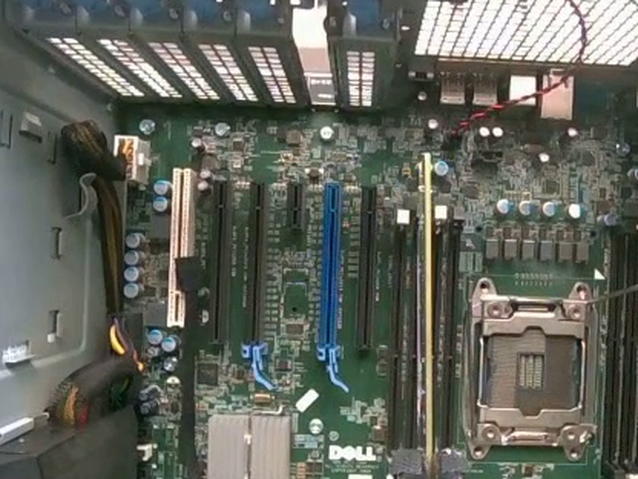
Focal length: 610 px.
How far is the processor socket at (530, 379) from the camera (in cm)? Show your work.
Real size ≈ 8.4 cm
Edge pixels: (529, 445), (532, 298)
Apparent size = √((532 − 529)² + (445 − 298)²) = 147 px
Distance from the camera = focal length × real size / apparent size = 610 × 8.4 / 147 = 34.9 cm
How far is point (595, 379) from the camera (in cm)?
34.8
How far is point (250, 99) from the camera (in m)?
0.324
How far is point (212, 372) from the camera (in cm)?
33.9
